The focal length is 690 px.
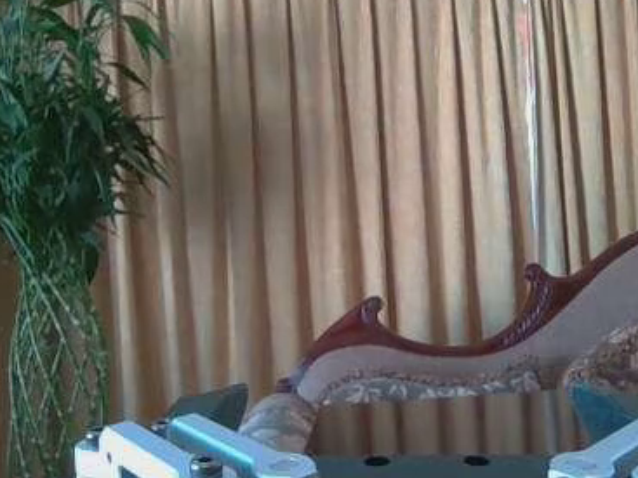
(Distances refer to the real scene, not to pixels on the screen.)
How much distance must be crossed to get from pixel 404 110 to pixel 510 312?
95.4 centimetres

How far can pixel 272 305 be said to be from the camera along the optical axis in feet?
9.648

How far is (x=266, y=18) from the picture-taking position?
2.932 m

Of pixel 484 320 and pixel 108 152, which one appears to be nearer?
pixel 108 152

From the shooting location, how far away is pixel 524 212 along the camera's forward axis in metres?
2.836

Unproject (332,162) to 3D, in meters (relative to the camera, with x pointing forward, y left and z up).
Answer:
(2.911, -0.062, 0.324)

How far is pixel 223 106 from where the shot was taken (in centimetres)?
294.2

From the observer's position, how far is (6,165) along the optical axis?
2.164 metres

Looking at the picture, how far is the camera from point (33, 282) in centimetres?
221.9

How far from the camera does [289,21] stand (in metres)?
2.927

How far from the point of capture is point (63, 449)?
7.267 feet

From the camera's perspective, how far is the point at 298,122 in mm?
2926

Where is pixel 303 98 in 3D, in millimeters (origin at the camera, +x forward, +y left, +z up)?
(2924, 62, 597)

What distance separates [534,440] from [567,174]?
2186 mm

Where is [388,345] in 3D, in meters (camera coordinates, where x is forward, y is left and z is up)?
(2.321, -0.238, -0.360)

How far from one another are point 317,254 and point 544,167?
1.032 m

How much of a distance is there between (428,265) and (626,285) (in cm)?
85.7

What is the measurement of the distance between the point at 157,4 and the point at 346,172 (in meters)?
1.076

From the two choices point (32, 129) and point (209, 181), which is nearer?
point (32, 129)

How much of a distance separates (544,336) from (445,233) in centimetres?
71.6

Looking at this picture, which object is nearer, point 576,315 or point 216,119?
point 576,315
